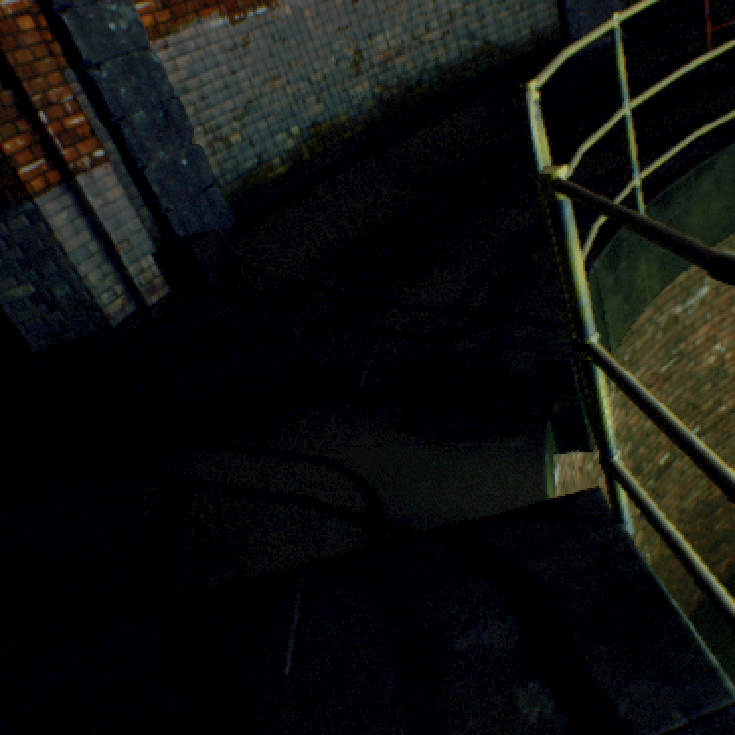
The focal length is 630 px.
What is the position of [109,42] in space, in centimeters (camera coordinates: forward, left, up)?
(487, 196, 245)

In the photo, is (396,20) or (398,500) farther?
(396,20)

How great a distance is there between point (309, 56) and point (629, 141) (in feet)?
12.1

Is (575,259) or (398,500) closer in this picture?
(575,259)

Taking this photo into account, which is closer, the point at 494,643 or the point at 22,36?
the point at 494,643

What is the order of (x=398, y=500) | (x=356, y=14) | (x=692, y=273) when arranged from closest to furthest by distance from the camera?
(x=398, y=500), (x=692, y=273), (x=356, y=14)

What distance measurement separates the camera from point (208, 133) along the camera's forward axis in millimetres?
5825

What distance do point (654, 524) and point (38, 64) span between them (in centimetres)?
486

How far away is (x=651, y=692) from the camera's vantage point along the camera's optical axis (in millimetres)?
1662

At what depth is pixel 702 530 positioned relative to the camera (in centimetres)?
683

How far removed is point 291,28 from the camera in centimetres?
632

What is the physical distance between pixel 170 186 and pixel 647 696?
4.96 m

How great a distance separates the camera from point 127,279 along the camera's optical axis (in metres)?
5.10

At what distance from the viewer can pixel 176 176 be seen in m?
5.35

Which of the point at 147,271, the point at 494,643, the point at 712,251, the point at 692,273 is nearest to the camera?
the point at 712,251

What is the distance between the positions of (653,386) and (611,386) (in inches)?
28.9

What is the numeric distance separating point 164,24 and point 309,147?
1.74 meters

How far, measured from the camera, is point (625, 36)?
7700 millimetres

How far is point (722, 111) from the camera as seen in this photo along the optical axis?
220 inches

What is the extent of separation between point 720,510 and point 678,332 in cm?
246

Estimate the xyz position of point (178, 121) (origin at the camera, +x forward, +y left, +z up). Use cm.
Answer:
(536, 159, 205)

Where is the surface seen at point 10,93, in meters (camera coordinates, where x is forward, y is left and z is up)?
(4.48, 2.50, 1.91)

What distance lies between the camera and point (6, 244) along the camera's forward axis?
4787 mm
